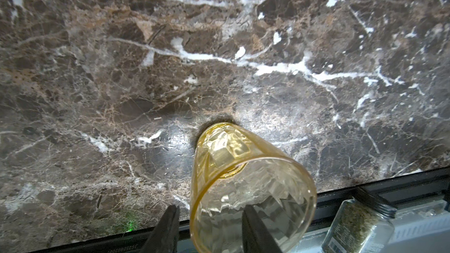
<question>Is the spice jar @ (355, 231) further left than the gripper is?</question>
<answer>no</answer>
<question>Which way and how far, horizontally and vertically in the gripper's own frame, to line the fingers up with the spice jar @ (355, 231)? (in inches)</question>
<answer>You'd move 7.5 in right and 5.1 in down.</answer>
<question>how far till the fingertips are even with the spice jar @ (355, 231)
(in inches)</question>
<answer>2.7 in along the approach axis.</answer>
